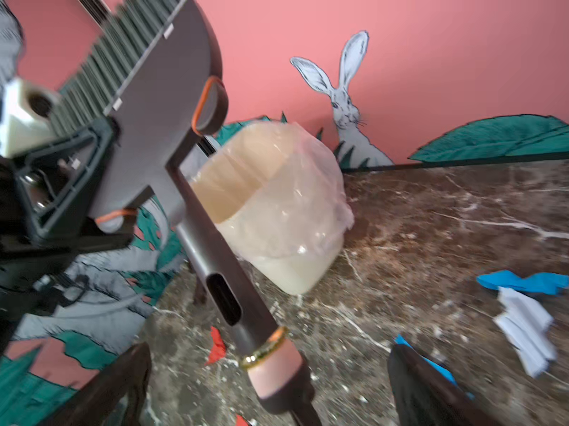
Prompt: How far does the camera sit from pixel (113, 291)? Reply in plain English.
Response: 0.677 metres or so.

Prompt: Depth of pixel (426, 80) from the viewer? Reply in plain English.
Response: Approximately 0.478 metres.

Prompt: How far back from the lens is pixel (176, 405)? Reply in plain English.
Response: 0.485 metres.

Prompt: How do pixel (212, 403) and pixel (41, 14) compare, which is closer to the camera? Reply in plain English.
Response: Pixel (212, 403), it seems.

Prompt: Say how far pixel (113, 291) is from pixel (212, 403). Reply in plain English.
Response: About 0.454 metres.

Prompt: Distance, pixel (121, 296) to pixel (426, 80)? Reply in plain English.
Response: Best guess: 0.926 metres.

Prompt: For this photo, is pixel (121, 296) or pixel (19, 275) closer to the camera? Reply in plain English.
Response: I'd say pixel (19, 275).

